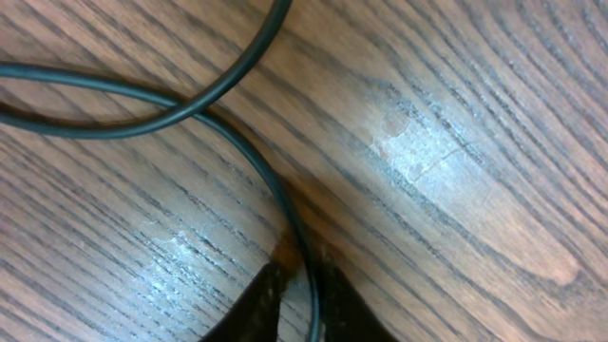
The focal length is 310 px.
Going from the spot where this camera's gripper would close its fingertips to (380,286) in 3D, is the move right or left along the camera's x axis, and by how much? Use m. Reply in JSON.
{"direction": "right", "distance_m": 0.025}

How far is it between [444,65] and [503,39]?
0.016 metres

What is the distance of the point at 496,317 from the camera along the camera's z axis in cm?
9.9

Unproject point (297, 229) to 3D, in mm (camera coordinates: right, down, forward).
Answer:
(-2, 17, 91)

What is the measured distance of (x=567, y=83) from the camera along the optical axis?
8.2 cm

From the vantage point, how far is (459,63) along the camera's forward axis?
8.1cm

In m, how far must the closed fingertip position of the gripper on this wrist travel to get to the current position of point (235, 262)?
0.021

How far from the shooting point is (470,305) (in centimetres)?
9.8

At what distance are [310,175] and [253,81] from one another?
30mm

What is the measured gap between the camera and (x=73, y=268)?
0.320 feet

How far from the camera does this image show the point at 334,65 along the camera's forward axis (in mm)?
82

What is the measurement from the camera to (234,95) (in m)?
0.084

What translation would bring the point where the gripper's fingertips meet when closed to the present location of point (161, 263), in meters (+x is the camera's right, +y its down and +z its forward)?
(-0.044, -0.005, 0.001)

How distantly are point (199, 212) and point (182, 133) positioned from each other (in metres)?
0.024

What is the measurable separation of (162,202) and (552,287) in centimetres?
12.3

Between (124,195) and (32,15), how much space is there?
52mm

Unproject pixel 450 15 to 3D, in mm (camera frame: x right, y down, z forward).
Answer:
(38, -40, 79)

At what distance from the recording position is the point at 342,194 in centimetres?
9.0

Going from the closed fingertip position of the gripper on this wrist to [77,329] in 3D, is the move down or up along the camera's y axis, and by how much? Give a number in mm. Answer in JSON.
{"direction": "down", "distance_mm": 19}

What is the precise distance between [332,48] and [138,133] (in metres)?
0.058

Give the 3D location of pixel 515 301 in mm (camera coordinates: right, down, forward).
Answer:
(67, 41, 97)

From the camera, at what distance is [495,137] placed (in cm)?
8.6

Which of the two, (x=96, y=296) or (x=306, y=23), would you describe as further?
(x=96, y=296)
